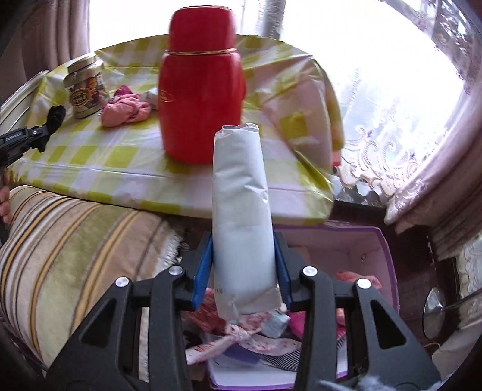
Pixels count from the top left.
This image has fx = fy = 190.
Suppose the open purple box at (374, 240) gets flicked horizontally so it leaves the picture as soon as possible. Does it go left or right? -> Right.
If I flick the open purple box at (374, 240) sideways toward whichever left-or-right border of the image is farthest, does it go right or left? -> Left.
